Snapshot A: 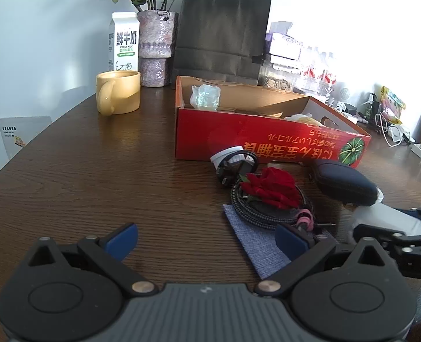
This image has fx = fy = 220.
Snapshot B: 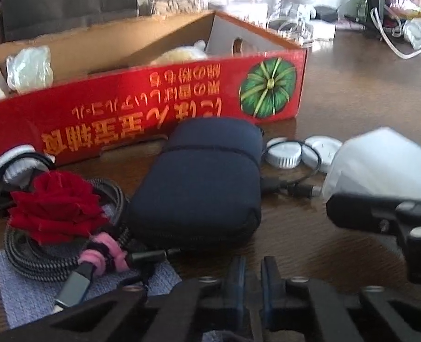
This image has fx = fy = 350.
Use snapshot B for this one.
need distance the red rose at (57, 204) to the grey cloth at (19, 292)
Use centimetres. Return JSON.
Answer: {"answer_cm": 5.6}
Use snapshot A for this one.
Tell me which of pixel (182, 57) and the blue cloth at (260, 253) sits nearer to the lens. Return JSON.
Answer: {"answer": "blue cloth at (260, 253)"}
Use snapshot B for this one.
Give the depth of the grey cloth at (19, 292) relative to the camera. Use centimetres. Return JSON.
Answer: {"answer_cm": 16.6}
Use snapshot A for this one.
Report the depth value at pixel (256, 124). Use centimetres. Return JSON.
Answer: {"answer_cm": 25.9}
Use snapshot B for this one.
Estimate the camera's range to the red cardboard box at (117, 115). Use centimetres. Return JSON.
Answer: {"answer_cm": 26.5}
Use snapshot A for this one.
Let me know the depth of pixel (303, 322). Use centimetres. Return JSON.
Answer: {"answer_cm": 4.2}
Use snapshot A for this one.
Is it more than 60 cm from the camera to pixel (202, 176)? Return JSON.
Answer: {"answer": false}
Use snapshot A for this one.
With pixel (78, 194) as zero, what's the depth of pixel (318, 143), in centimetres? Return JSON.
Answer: {"answer_cm": 8.6}
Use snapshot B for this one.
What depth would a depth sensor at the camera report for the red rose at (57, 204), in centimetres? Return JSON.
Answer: {"answer_cm": 17.4}
